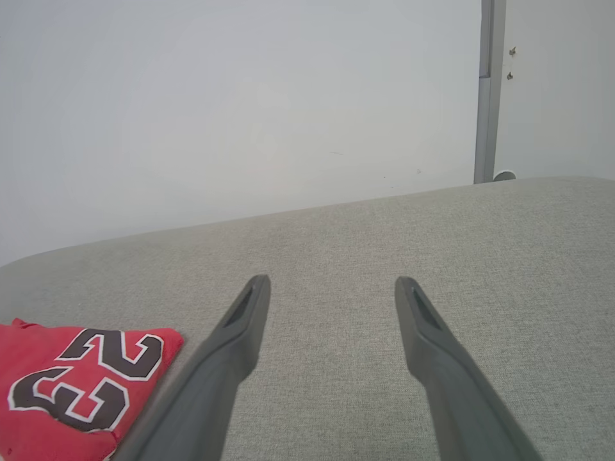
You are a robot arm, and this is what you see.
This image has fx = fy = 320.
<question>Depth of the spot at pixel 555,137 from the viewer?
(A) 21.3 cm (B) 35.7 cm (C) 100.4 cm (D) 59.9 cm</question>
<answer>D</answer>
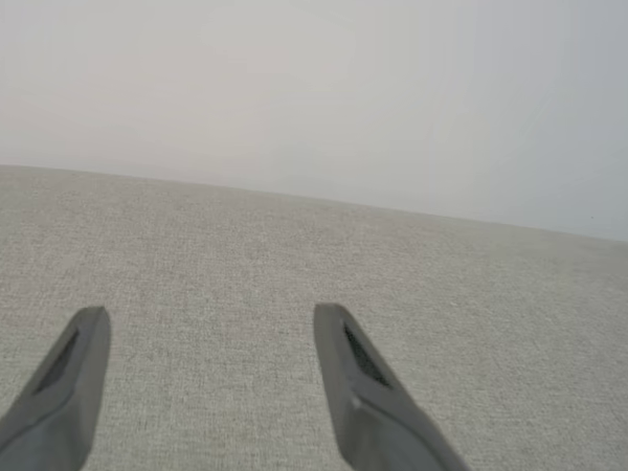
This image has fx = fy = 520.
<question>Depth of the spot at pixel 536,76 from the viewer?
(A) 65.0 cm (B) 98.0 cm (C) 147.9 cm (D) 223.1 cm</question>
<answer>A</answer>
